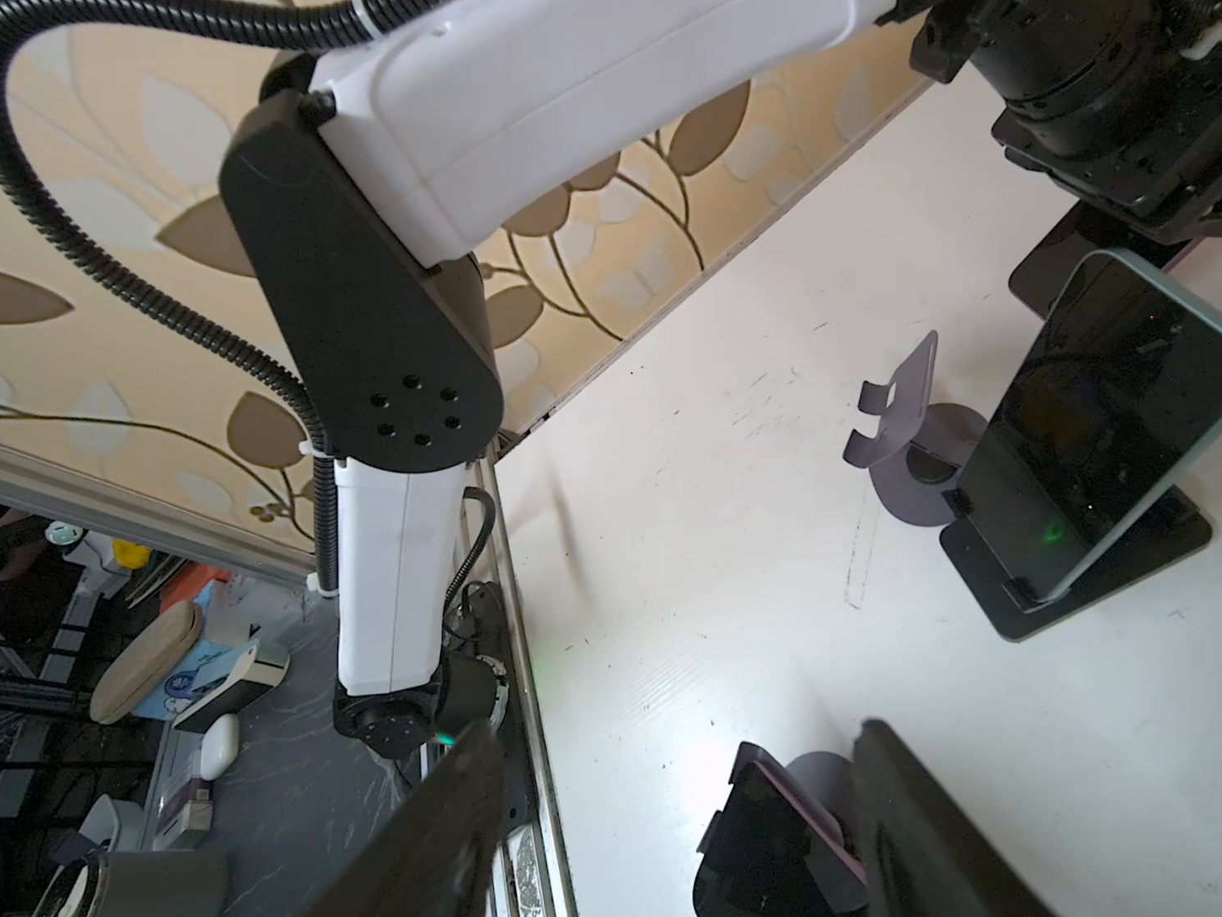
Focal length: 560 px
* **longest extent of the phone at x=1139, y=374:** 6 inches
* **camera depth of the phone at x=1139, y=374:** 8 inches
